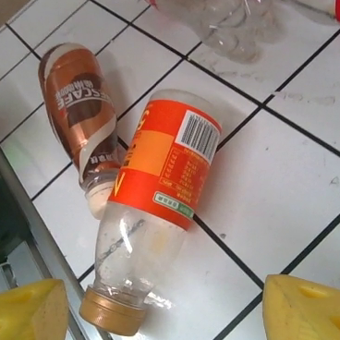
Relative to the camera, the brown bottle at (78, 114) is deeper than the orange-labelled bottle at (156, 181) by 6.5 cm.
The counter at (322, 197) lies at roughly 24.2 cm from the camera.
A string stretched from the spot at pixel (69, 201) to the brown bottle at (78, 114) would measure 7.9 cm.
